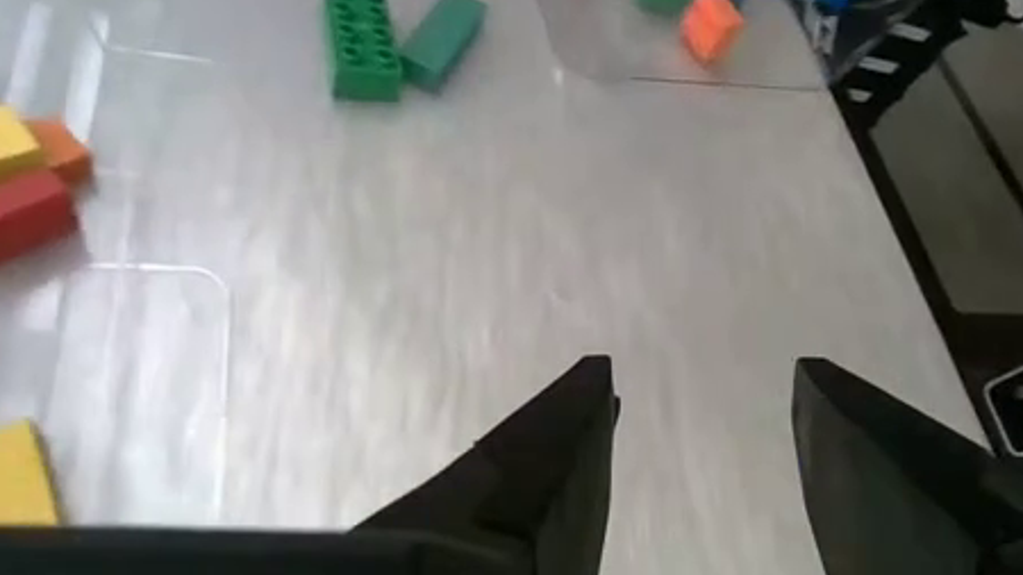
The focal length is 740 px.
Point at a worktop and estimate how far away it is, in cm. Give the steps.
Position in the image: (635, 194)
Edges: (30, 261), (905, 261)
Size in pixels = 905 - 30 = 875 px
Physical size ≈ 44.8 cm
Depth = focal length × physical size / size in pixels = 740 × 44.8 / 875 = 37.9 cm
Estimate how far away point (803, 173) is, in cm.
48.1
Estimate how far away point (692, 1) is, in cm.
51.2
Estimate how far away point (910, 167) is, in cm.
200.7
